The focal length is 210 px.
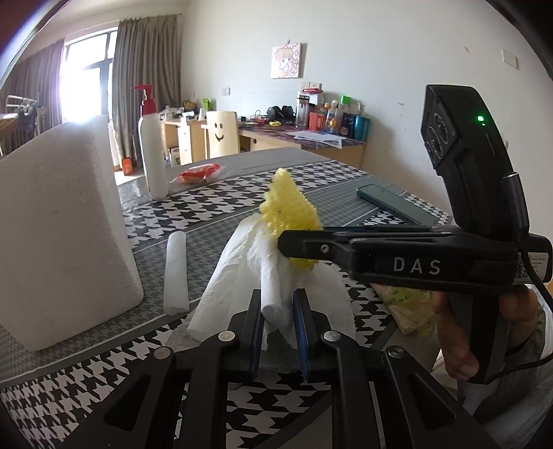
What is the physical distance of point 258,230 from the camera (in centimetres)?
14.6

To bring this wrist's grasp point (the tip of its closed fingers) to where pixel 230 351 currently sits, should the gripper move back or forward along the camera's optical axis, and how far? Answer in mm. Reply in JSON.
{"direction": "back", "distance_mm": 59}

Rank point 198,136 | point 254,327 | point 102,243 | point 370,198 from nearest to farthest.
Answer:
point 254,327, point 102,243, point 370,198, point 198,136

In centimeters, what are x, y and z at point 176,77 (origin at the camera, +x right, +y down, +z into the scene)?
(-168.7, -270.3, 246.1)

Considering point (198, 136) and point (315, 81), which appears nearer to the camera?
point (315, 81)

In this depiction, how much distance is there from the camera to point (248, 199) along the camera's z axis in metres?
0.328

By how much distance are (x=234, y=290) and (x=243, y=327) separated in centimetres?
3.9

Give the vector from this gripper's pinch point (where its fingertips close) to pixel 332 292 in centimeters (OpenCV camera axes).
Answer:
(4.0, 0.3, 1.8)

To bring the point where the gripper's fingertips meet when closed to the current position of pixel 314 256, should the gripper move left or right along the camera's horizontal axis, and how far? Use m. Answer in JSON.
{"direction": "right", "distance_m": 0.020}

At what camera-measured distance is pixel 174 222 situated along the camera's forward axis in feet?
0.869

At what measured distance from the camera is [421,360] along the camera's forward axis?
12.8cm

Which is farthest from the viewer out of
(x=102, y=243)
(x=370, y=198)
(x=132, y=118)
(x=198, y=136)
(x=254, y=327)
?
(x=132, y=118)

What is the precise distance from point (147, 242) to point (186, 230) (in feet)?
0.177

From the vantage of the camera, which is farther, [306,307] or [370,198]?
[370,198]

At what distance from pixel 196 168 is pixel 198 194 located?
0.078 m

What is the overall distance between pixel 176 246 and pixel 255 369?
7.22 inches

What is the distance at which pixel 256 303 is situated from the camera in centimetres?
9.9

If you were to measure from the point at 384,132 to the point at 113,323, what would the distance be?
1.298 meters

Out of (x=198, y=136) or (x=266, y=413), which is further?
(x=198, y=136)

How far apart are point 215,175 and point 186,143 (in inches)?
64.39

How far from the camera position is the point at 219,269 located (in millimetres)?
138

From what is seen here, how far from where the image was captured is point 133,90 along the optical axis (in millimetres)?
2108

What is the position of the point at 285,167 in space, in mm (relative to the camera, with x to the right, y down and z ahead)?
(16, -169, 475)

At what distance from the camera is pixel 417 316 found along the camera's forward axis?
0.148 m

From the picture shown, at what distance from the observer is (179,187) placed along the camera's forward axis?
35.4 centimetres

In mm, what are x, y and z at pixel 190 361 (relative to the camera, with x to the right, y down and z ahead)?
(-33, 46, 67)

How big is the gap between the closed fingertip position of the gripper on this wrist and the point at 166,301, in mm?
97
